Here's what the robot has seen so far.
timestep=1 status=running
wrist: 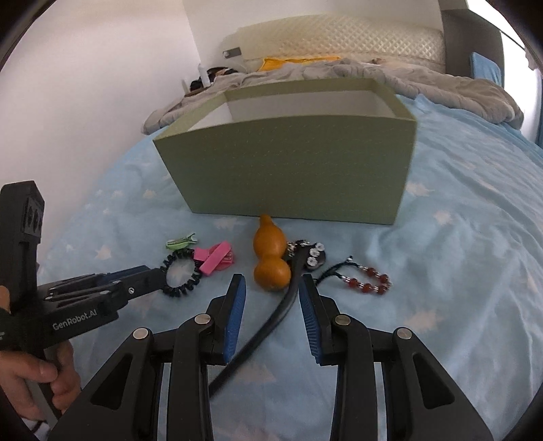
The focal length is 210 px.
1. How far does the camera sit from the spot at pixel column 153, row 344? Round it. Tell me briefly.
Looks like 6 centimeters.
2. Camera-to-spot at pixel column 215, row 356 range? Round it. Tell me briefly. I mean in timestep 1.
Maybe 6 centimeters.
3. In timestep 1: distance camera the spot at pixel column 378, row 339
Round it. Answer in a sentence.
That's 7 centimeters.
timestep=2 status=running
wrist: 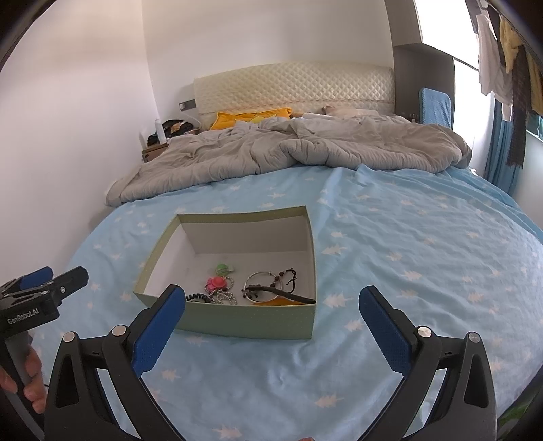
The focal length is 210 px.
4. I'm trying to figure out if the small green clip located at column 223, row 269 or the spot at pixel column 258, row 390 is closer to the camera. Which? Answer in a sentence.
The spot at pixel column 258, row 390 is nearer.
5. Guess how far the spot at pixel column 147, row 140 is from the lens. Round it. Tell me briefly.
About 149 centimeters from the camera.
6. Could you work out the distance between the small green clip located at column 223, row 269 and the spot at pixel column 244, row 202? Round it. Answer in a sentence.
My estimate is 25 centimeters.
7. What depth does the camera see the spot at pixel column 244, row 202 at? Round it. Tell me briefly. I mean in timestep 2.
Roughly 57 centimeters from the viewpoint.
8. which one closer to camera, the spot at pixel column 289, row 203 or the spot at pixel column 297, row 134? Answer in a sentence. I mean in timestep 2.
That would be the spot at pixel column 289, row 203.
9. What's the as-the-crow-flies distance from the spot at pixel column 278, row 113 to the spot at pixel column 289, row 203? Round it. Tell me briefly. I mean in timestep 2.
About 116 centimeters apart.
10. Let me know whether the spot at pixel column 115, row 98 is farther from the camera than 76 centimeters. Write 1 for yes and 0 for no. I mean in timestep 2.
1
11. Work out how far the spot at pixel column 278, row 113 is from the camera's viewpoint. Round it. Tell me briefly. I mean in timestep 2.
Depth: 139 centimeters.
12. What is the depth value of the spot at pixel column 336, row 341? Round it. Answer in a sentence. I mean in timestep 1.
The camera is 7 centimeters from the spot at pixel column 336, row 341.
